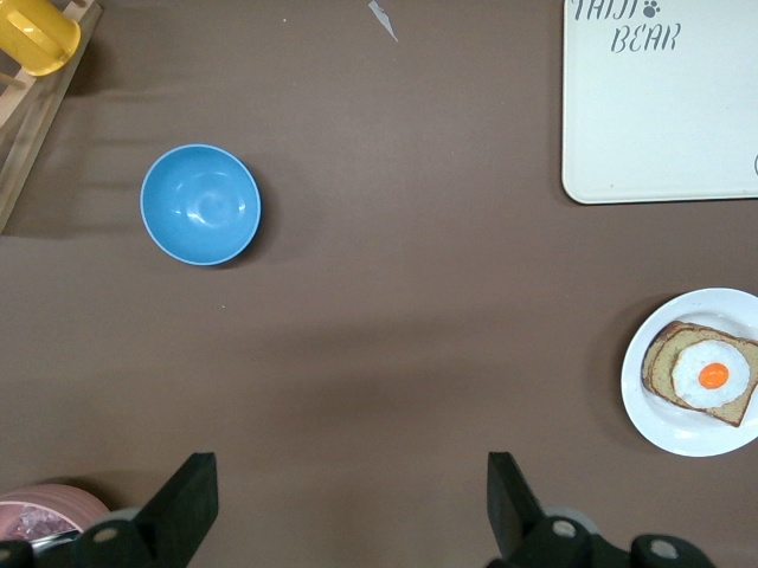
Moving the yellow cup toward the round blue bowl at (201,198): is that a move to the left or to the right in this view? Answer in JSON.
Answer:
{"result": "right"}
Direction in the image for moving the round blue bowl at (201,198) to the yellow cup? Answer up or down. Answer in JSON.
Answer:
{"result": "up"}
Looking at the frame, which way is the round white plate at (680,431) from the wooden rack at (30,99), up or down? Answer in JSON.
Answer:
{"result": "down"}
